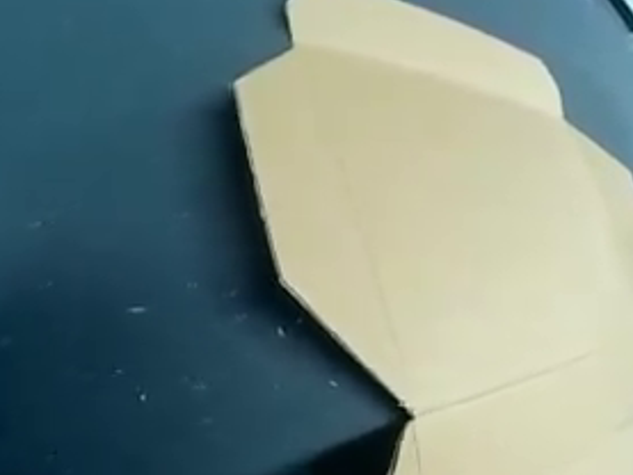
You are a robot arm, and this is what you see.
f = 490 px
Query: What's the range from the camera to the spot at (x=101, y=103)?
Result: Approximately 13.0 cm.
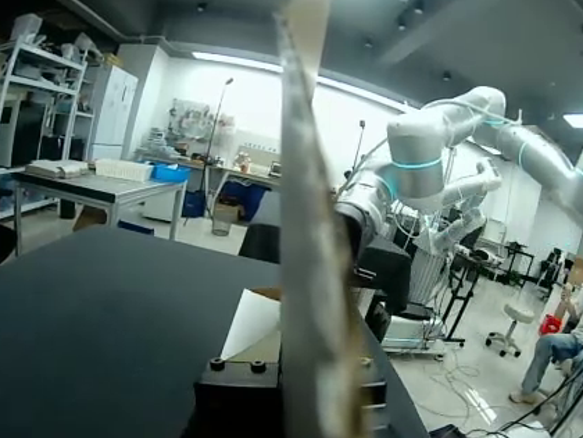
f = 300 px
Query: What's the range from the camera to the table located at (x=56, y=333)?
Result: Approximately 26.2 cm.
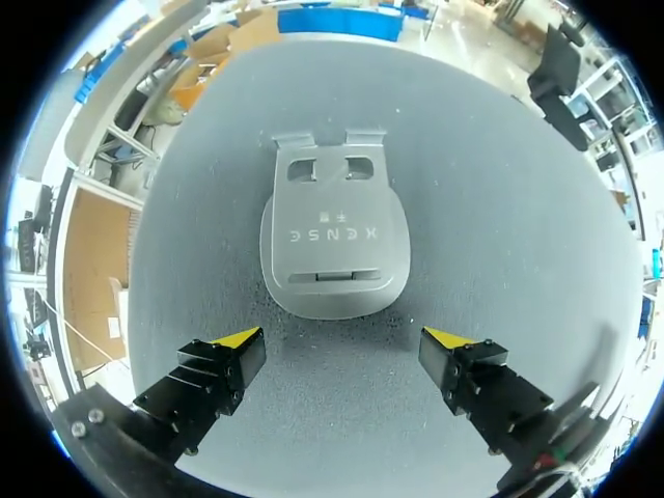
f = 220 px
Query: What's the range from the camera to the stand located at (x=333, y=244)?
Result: Approximately 10.2 cm.
